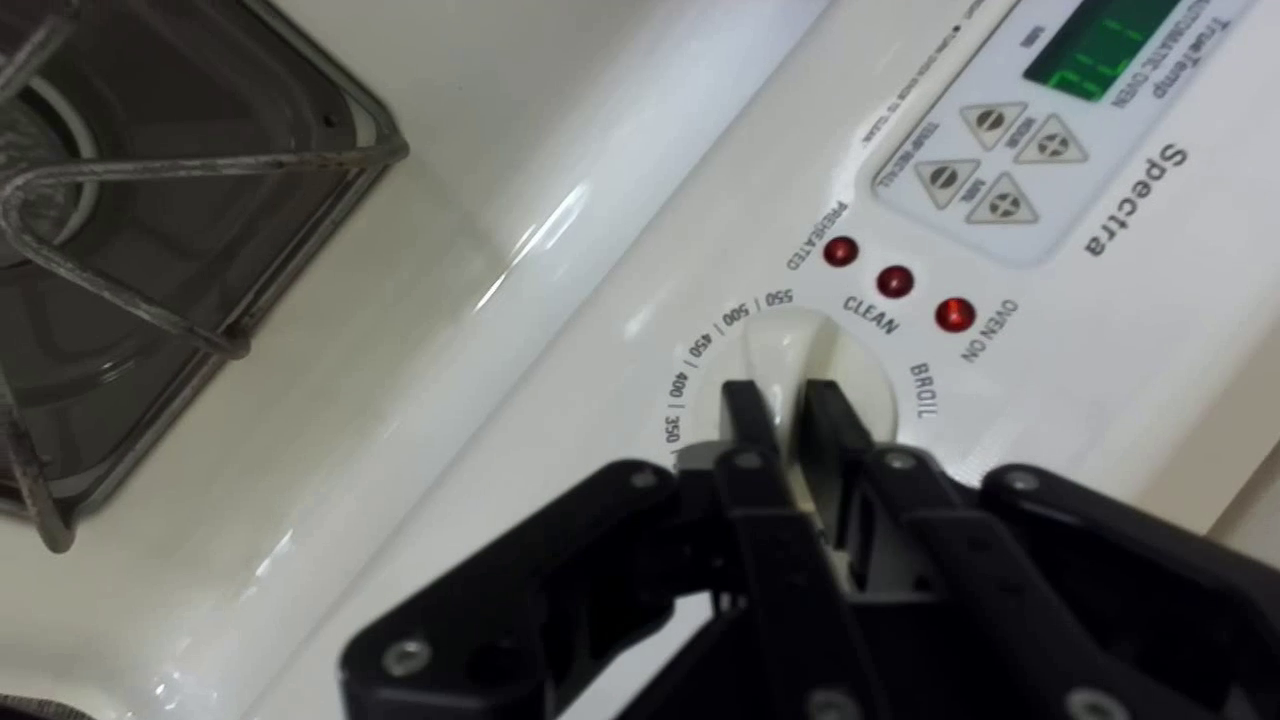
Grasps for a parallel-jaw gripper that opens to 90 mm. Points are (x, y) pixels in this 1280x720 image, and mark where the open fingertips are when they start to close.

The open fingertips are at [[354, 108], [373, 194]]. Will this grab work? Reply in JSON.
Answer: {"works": true}

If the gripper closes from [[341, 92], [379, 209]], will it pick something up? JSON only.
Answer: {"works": true}

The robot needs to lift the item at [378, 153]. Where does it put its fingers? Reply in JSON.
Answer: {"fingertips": [[364, 113], [378, 188]]}

